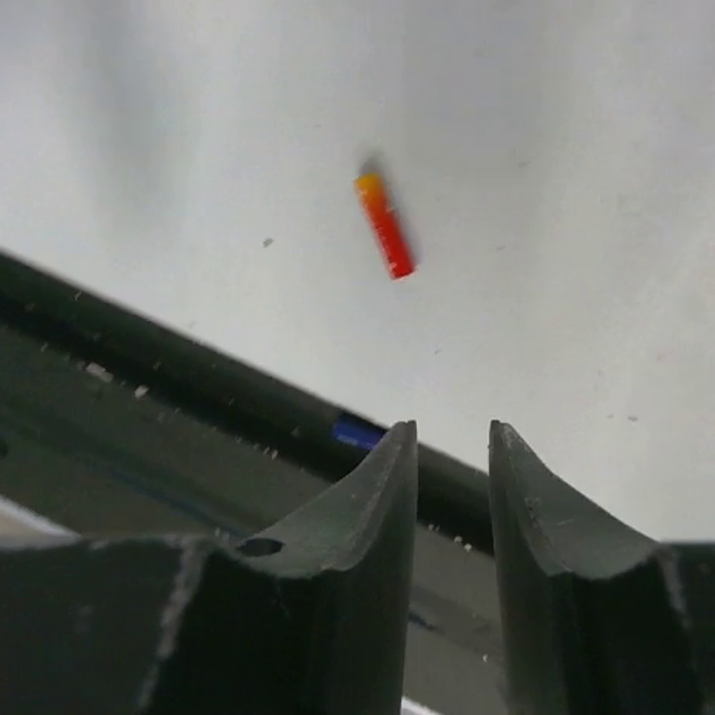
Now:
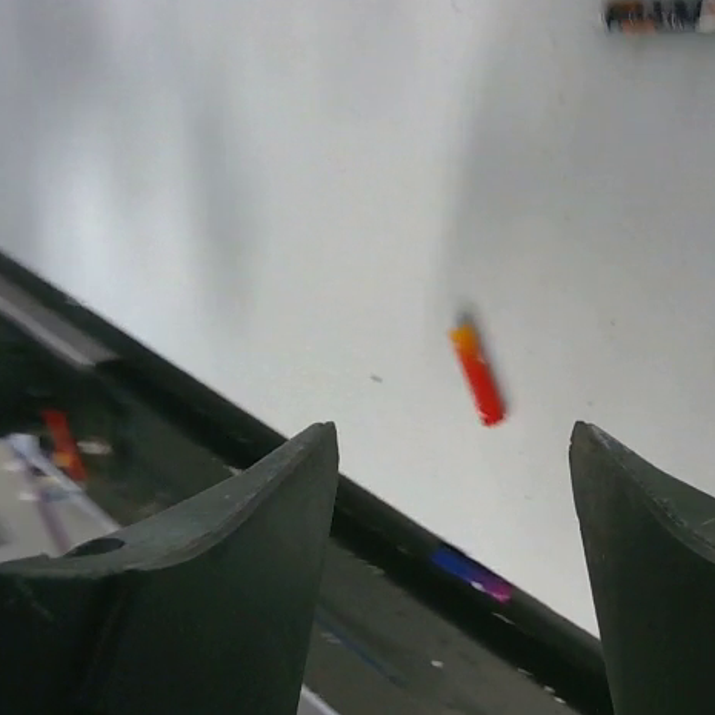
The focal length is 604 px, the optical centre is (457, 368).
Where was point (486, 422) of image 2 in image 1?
[395, 275]
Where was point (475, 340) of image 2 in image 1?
[383, 189]
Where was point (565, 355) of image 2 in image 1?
[476, 201]
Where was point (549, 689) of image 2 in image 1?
[459, 539]
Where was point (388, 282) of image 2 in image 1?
[282, 130]
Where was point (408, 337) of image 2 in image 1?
[306, 192]
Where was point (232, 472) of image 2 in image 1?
[89, 368]
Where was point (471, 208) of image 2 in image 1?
[378, 45]
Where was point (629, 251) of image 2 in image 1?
[541, 90]
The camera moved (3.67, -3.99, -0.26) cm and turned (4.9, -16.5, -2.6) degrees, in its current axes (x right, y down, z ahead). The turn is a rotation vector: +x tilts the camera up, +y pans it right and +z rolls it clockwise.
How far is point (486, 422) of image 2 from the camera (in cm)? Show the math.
Same point in image 1: (395, 275)
Lens distortion: small
With the camera's turn undone = (395, 275) rotated by (-4.9, 16.5, 2.6) degrees = (573, 328)
Disparity in y = 328 − 422 = -94 px
Pixels from centre = 328 − 368 = -40 px
Depth = (focal length × move down − pixels from centre × move ahead) ÷ disparity = (604 × (-3.99) − (-40) × (-0.26)) ÷ (-94) = (-2409.96 − 10.4) ÷ (-94) = -2420.36 ÷ (-94) = 25.7 cm
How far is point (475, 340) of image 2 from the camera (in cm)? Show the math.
Same point in image 1: (383, 189)
Lens distortion: small
With the camera's turn undone = (383, 189) rotated by (-4.9, 16.5, 2.6) degrees = (565, 244)
Disparity in y = 244 − 340 = -96 px
Pixels from centre = 244 − 368 = -124 px
Depth = (focal length × move down − pixels from centre × move ahead) ÷ disparity = (604 × (-3.99) − (-124) × (-0.26)) ÷ (-96) = (-2409.96 − 32.24) ÷ (-96) = -2442.2 ÷ (-96) = 25.4 cm
